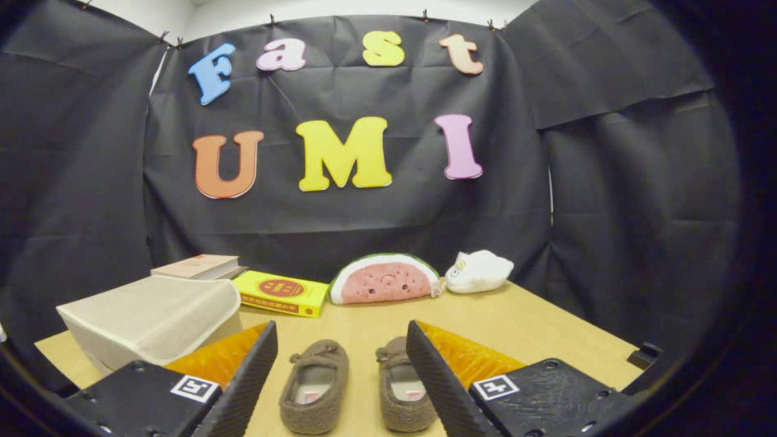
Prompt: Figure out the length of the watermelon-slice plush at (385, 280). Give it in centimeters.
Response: about 28.1 cm

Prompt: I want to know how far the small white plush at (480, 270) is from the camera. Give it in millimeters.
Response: about 641 mm

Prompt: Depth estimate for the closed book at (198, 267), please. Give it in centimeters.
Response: about 66.7 cm

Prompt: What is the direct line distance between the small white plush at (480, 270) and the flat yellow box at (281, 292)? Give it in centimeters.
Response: about 53.3 cm

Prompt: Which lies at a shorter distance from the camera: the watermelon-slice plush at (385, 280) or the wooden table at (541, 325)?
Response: the wooden table

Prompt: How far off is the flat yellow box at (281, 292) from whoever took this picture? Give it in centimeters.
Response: about 64.0 cm

